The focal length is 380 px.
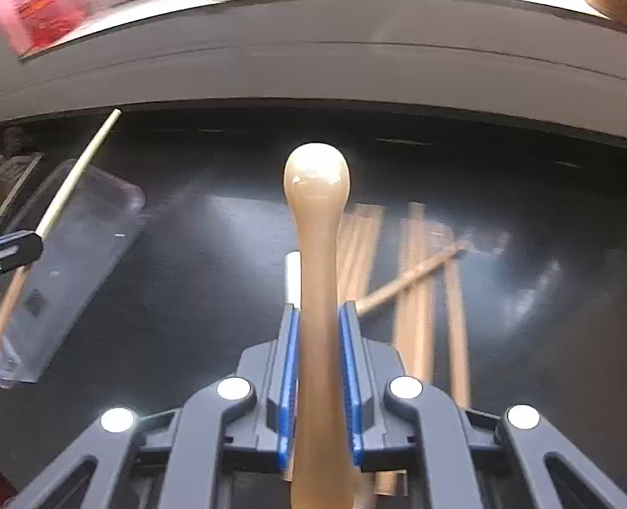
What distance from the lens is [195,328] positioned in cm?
32.9

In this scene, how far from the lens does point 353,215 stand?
1.186 ft

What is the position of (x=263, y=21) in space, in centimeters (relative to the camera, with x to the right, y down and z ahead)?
(-5.3, -23.8, 33.6)

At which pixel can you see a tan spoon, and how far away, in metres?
[315,214], 0.132 metres

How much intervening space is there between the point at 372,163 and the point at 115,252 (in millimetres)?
303

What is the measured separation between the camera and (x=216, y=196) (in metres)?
0.410

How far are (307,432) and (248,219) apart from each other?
299 mm

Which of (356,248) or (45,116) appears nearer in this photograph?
(356,248)

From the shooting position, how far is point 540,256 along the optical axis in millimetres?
303

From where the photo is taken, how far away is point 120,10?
1.327ft

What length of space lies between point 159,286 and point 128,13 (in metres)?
0.360

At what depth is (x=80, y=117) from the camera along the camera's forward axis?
0.537 m

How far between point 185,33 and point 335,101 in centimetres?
19.6

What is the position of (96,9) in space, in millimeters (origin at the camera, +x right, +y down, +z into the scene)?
(-329, -356, 409)

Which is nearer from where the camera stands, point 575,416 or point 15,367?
point 575,416

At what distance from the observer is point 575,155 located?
0.334m

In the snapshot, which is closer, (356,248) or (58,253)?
(356,248)

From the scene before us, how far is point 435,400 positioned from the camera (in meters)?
0.073
